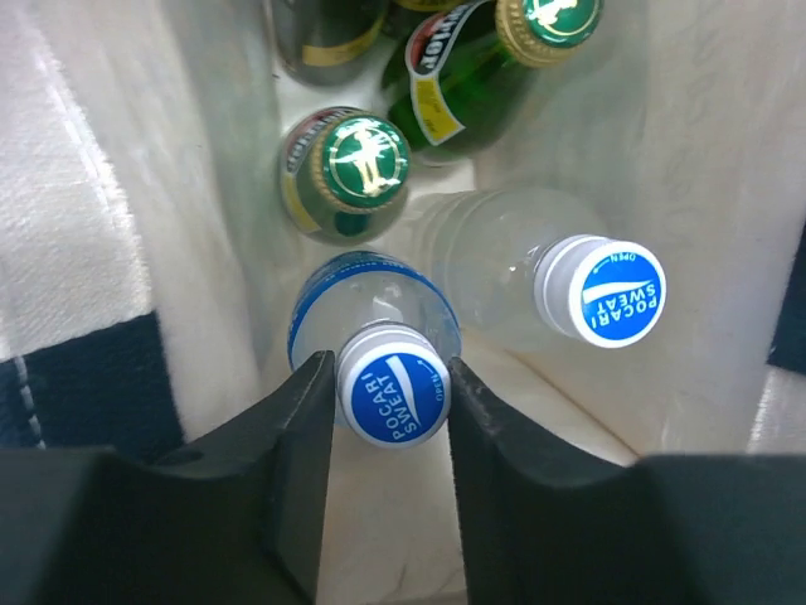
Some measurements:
estimated width of the blue-and-white screw cap at (600,286) - 3.5 centimetres
deeper object, the green-capped bottle at (343,158) vs the small blue-capped bottle at (365,308) - The small blue-capped bottle
the blue-and-white screw cap at (600,286) depth (from camera) - 13.2 centimetres
the gold-printed cap at (542,32) camera distance - 13.7 centimetres
